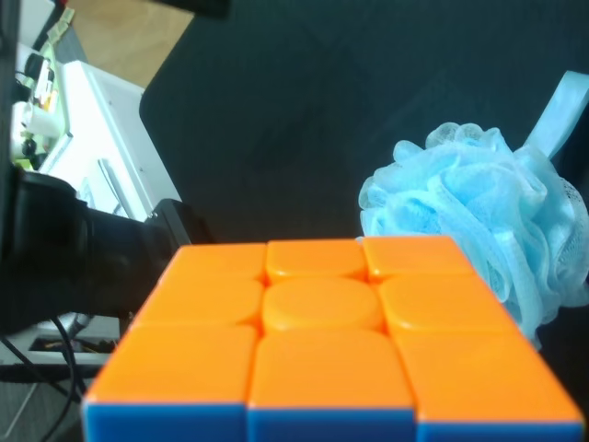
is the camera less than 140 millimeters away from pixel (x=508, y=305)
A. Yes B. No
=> B. No
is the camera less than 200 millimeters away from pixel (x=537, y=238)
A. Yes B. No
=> B. No
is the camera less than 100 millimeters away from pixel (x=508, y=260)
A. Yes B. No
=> B. No
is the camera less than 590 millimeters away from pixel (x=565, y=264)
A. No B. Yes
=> B. Yes
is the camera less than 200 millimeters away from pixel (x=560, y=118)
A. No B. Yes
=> A. No
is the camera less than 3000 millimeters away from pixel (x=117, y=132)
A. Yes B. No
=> A. Yes
